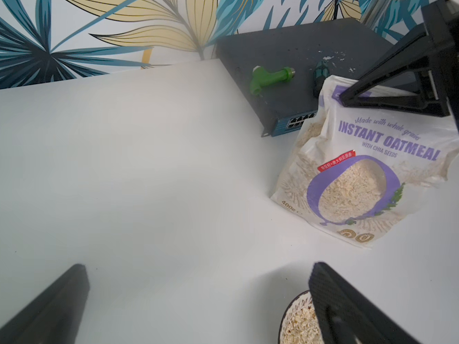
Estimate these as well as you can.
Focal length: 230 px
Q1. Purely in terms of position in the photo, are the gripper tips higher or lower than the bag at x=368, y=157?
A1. lower

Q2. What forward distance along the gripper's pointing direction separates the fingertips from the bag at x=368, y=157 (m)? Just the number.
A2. 0.15

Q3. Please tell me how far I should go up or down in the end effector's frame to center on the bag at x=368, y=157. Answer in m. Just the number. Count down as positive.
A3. +0.04

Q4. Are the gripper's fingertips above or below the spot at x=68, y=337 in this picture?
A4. above

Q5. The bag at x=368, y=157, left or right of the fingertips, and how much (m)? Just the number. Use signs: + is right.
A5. +0.19

